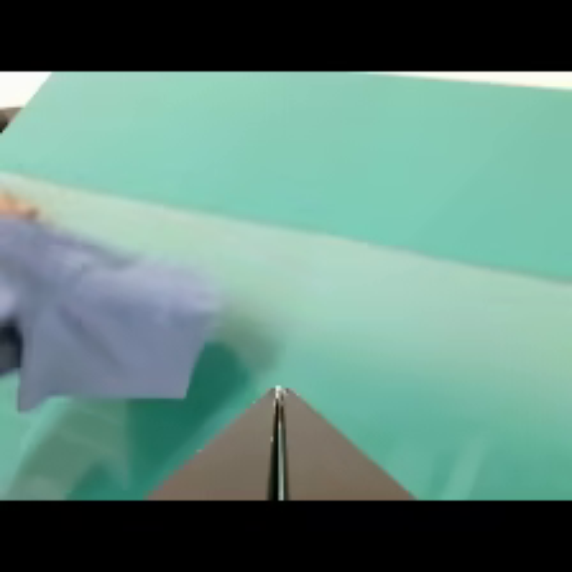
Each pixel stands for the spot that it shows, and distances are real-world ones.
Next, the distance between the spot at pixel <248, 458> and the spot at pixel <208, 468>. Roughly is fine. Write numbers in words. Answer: one centimetre
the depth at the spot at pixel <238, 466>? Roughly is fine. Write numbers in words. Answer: twelve centimetres
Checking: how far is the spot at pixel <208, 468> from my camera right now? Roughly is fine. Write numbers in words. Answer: twelve centimetres
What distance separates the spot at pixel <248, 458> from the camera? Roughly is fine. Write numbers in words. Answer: twelve centimetres
